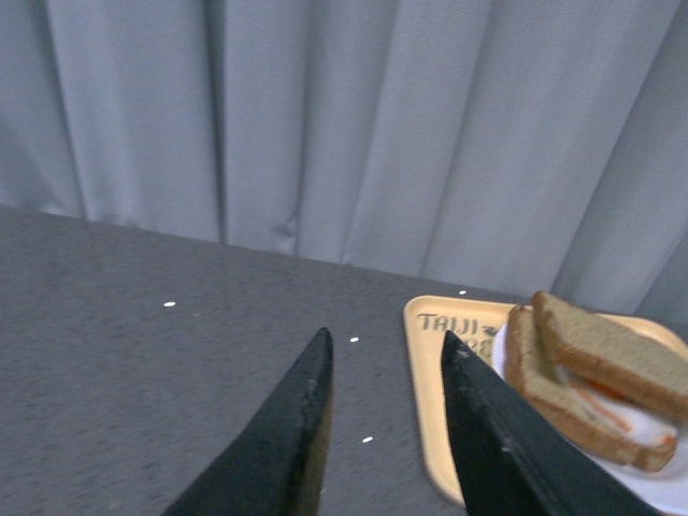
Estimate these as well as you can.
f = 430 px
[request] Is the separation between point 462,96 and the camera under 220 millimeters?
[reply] no
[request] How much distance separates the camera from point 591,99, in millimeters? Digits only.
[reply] 396
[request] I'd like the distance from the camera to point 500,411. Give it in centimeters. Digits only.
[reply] 7.0
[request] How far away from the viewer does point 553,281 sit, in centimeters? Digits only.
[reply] 51.2
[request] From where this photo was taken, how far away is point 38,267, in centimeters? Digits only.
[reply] 46.5
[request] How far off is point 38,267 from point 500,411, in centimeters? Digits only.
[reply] 53.4
